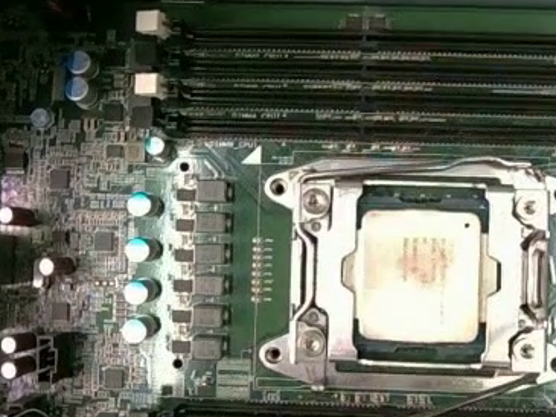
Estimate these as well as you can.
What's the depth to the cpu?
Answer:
0.189 m
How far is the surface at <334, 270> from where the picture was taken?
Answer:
0.193 m
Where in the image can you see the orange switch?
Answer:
No orange switch in this image
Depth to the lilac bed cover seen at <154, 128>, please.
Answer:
No lilac bed cover in this image
